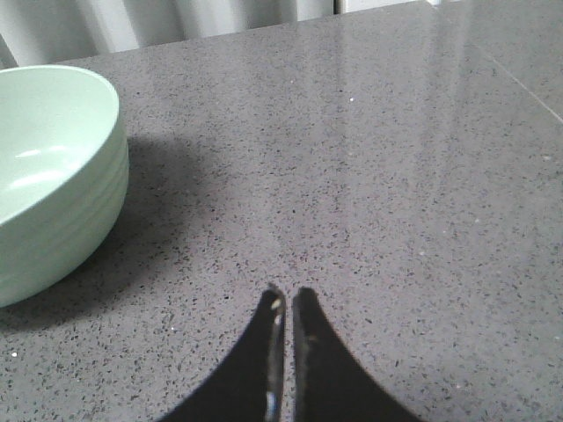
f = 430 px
Q1. Depth to the surface at (465,294), please. I need it in cm.
A1. Around 25.9 centimetres.

Q2. I want to know how far the surface at (539,107) is from the tabletop at (519,83). I need it in cm.
A2. Around 4.5 centimetres.

Q3. When you look at this photo, can you tell me which of the two, the surface at (420,320) or the tabletop at (519,83), is positioned farther away from the camera that took it?
A3. The tabletop at (519,83).

Q4. Depth of the surface at (62,174) from the viewer? I need it in cm.
A4. Around 35.8 centimetres.

